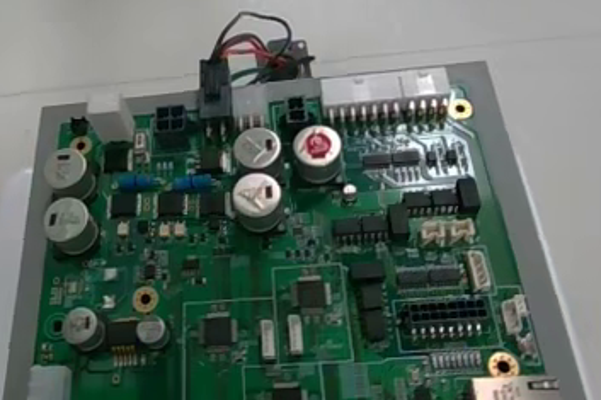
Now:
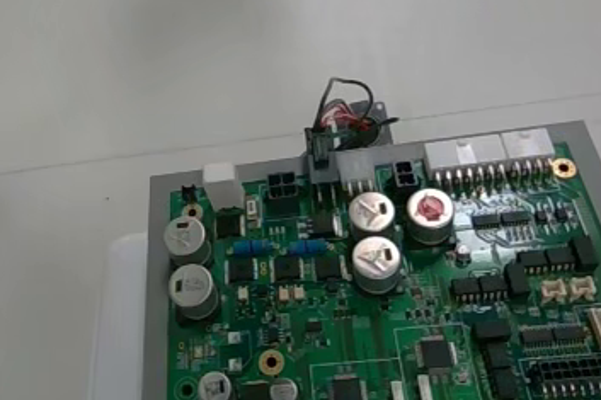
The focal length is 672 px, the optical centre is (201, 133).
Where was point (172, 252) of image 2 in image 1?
[52, 185]
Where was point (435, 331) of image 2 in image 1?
[312, 271]
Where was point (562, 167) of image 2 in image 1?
[459, 108]
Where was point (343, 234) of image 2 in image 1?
[231, 170]
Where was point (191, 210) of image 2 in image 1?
[80, 143]
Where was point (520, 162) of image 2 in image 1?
[415, 101]
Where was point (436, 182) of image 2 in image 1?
[329, 120]
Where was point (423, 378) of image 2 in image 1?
[294, 318]
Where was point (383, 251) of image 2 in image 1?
[264, 188]
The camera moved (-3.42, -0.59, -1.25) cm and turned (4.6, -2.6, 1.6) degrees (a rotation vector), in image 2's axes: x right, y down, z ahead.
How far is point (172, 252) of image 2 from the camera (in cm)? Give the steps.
Same point in image 1: (52, 185)
Lens distortion: small
Without the rotation = (52, 185) rotated by (-4.6, 2.6, -1.6) degrees = (85, 243)
Shift in x = 85 − 172 = -87 px
Pixels from centre = 85 − 201 = -116 px
Depth = (focal length × move right − pixels from centre × move ahead) / shift = (672 × (-3.42) − (-116) × (-1.25)) / (-87) = (-2298.24 − 145) / (-87) = -2443.24 / (-87) = 28.1 cm
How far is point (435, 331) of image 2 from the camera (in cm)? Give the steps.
Same point in image 1: (312, 271)
Lens distortion: small
Without the rotation = (312, 271) rotated by (-4.6, 2.6, -1.6) degrees = (351, 326)
Shift in x = 351 − 435 = -84 px
Pixels from centre = 351 − 201 = 150 px
Depth = (focal length × move right − pixels from centre × move ahead) / shift = (672 × (-3.42) − 150 × (-1.25)) / (-84) = (-2298.24 − (-187.5)) / (-84) = -2110.74 / (-84) = 25.1 cm
